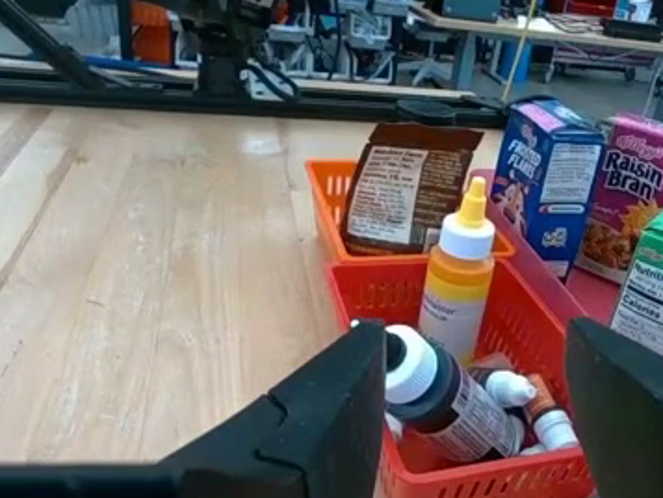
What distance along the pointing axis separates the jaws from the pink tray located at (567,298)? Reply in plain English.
In the pointing direction, the distance still to close between the jaws and the pink tray is 7.4 inches.
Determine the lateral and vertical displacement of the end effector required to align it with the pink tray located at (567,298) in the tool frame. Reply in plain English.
In gripper coordinates, pointing the fingers straight at the pink tray located at (567,298) calls for a shift of 2.7 inches right and 3.3 inches down.
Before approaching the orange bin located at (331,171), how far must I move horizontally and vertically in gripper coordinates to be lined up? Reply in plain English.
The alignment correction needed for the orange bin located at (331,171) in the end effector's frame is 3.0 inches left and 2.4 inches down.
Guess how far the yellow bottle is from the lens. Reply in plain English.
The distance between the lens and the yellow bottle is 12.4 inches.
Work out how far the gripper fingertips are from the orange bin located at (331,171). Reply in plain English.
From the end effector fingertips to the orange bin located at (331,171) it is 14.8 inches.
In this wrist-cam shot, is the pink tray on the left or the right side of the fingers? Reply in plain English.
To grasp the pink tray, the jaws have to slide right.
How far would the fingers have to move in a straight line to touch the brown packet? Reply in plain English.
From the fingertips, the distance to the brown packet comes to 10.5 inches.
